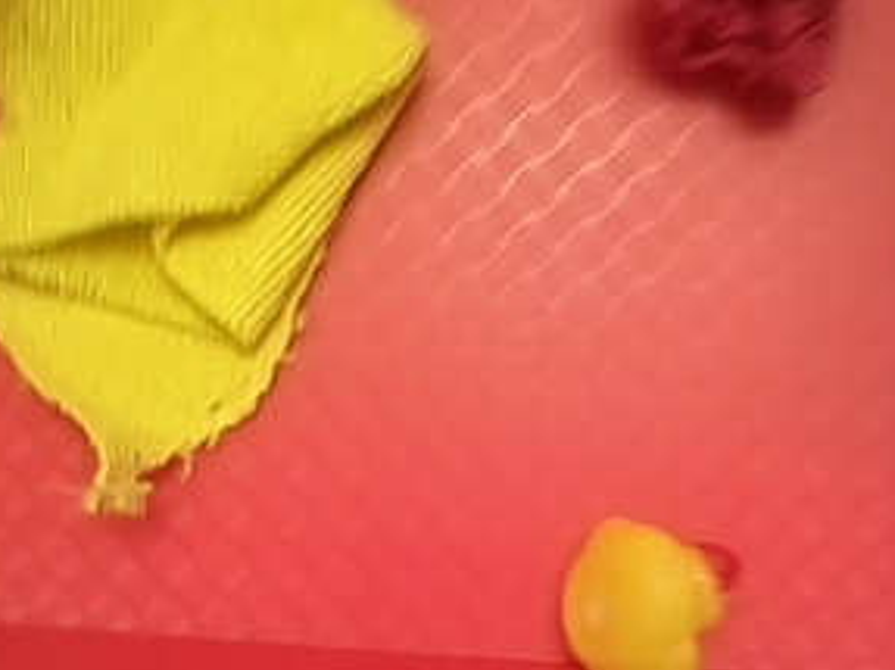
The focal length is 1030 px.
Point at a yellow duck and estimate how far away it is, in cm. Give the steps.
Position in the image: (643, 593)
Opposite edges: (565, 580), (706, 632)
Apparent size = sqrt((706 - 565)^2 + (632 - 580)^2) = 150 px
Real size: about 2.9 cm
Distance from the camera = focal length * real size / apparent size = 1030 * 2.9 / 150 = 19.9 cm
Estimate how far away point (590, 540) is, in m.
0.206
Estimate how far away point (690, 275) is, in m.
0.215
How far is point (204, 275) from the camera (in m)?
0.199
